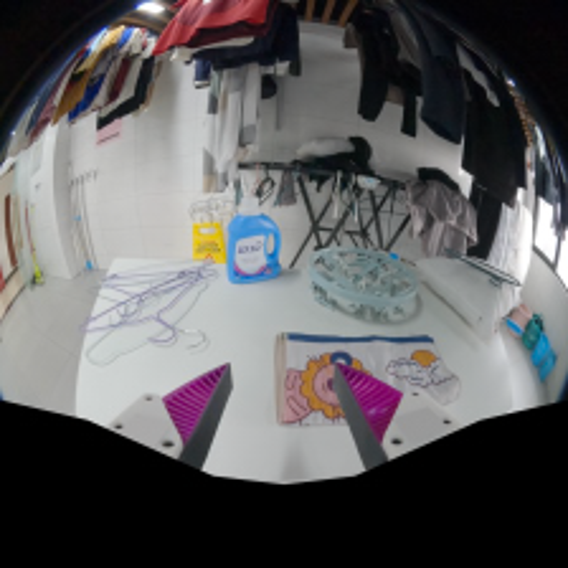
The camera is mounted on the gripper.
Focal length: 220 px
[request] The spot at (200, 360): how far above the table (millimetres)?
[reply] 0 millimeters
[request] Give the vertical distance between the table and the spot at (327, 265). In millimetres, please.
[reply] 43 millimeters
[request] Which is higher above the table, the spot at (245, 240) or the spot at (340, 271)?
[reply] The spot at (245, 240)
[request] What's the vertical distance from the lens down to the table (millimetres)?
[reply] 309 millimeters
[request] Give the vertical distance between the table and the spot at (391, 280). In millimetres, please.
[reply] 43 millimeters
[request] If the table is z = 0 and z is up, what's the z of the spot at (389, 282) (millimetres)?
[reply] 39 millimeters
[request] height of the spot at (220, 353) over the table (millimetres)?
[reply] 0 millimeters
